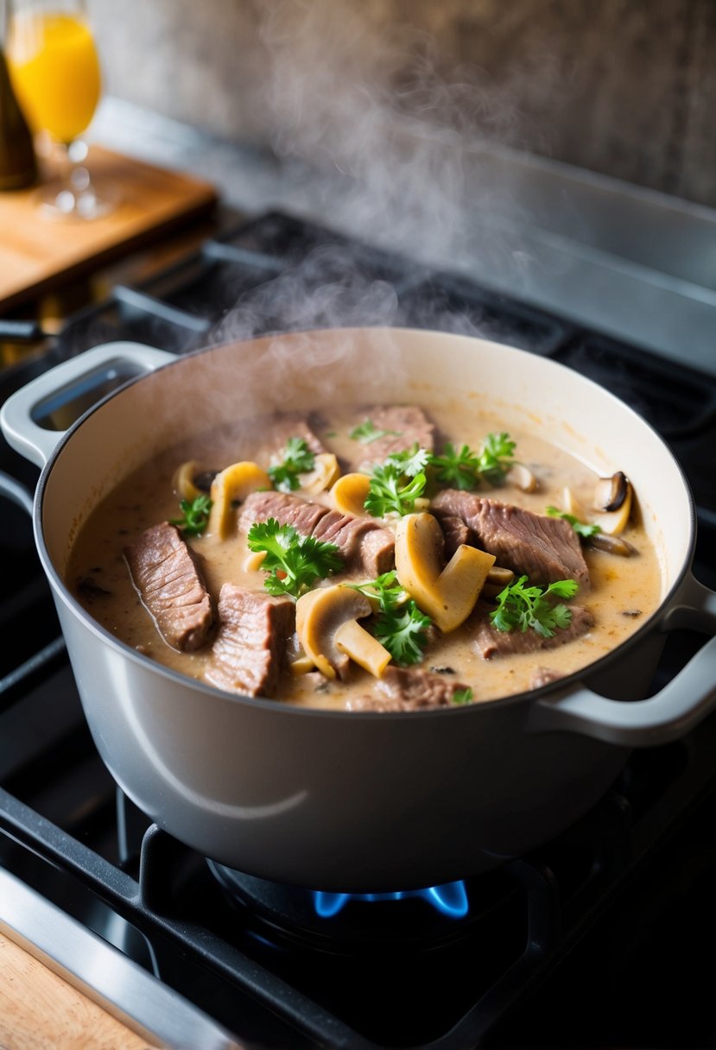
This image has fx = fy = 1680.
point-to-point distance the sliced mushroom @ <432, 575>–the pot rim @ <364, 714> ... 153 mm.
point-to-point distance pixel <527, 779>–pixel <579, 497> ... 238 mm.
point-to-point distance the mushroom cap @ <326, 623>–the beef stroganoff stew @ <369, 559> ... 49 mm.
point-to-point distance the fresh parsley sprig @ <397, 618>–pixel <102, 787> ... 157 mm.
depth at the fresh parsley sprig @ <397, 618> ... 704 mm.
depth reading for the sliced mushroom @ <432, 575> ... 715 mm.
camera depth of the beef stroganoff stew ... 736 mm.
